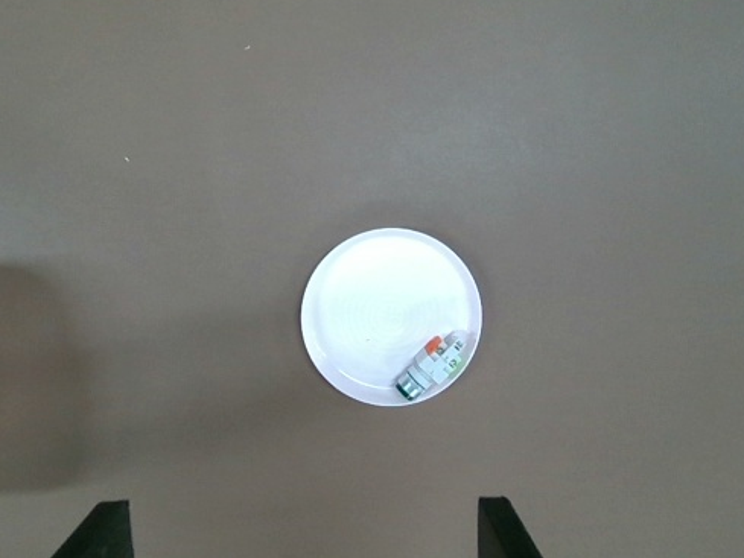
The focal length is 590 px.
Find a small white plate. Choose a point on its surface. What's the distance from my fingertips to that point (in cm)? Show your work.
Where the fingertips would meet: at (305, 509), depth ≈ 16.4 cm
Small white plate: at (390, 289), depth ≈ 61.2 cm
Ahead = object depth - fingertip depth = 61.2 - 16.4 = 44.8 cm
Right of the fingertips ≈ 5.8 cm
Down from the fingertips ≈ -6.6 cm
Distance = √(ahead² + right² + down²) = √(44.8² + 5.8² + (-6.6)²) = 45.7 cm
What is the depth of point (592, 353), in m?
0.616
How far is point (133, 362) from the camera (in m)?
0.630
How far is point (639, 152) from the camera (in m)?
0.589
